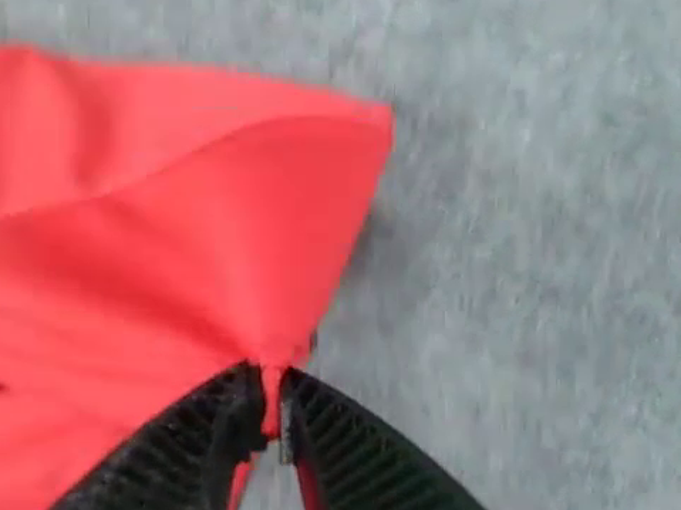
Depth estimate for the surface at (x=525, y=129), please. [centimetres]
around 27.5 cm
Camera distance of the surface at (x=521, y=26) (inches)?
around 10.8 in
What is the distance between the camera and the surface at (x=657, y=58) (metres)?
around 0.285 m
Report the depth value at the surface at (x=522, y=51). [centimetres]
around 27.5 cm
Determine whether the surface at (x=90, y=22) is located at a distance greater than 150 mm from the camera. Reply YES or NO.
YES
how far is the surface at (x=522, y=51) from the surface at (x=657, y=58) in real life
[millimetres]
around 60 mm
